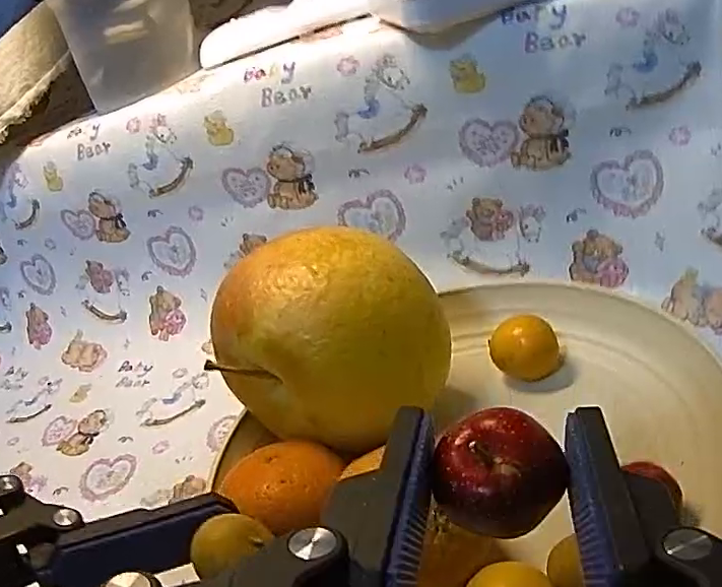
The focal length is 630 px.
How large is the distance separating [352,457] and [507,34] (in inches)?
7.52

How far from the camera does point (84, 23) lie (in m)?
0.32

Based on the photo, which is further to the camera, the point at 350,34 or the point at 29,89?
the point at 29,89

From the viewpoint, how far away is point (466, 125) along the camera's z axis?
0.936ft

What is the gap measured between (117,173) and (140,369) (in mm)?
120

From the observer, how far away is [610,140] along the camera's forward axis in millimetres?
272

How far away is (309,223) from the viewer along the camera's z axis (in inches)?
13.32

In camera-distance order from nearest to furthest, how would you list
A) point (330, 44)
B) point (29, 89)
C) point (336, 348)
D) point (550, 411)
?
1. point (336, 348)
2. point (550, 411)
3. point (330, 44)
4. point (29, 89)

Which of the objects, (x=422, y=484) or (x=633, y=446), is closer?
(x=422, y=484)

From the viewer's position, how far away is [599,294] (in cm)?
25.1

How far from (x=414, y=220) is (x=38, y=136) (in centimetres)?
26.5

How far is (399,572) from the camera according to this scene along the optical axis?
81mm

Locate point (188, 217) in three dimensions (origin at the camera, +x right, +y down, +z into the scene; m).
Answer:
(-0.103, -0.043, 0.356)

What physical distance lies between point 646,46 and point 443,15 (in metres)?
0.09

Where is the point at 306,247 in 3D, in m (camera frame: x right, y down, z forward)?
(-0.019, -0.016, 0.216)

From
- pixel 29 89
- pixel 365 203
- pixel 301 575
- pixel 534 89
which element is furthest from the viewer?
pixel 29 89

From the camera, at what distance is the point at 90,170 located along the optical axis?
0.35 meters

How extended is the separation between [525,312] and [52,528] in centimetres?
21.1

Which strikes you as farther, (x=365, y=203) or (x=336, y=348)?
(x=365, y=203)

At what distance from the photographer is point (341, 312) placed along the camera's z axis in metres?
0.20

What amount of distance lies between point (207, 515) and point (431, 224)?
0.662 feet

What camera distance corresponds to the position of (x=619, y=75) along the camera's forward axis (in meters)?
0.25

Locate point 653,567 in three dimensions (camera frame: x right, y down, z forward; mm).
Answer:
(37, 38, 71)
